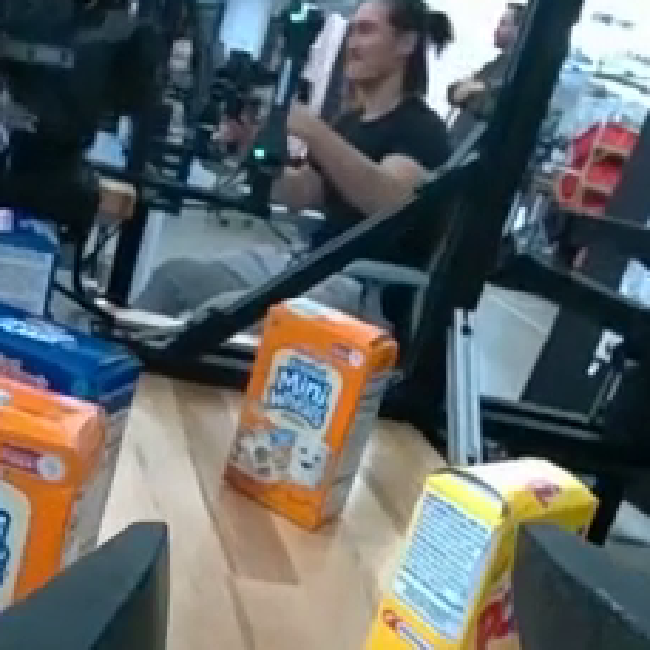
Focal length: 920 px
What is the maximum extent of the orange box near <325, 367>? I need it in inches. ~5.2 in.
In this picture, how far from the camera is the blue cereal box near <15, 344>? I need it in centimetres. ~37.4 cm.
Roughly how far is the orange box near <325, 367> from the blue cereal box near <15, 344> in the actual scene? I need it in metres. ~0.226 m.
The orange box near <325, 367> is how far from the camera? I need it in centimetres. ~55.4 cm.
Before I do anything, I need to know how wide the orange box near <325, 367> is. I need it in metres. ~0.080 m.
